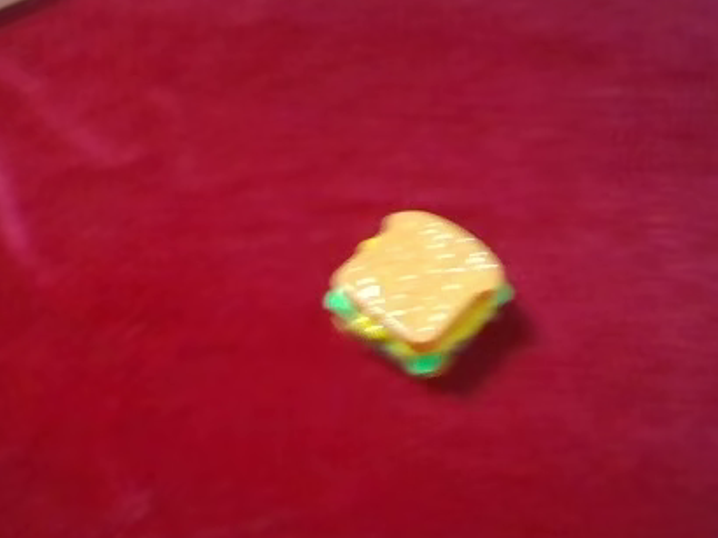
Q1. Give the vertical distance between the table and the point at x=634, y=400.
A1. 0.0 inches

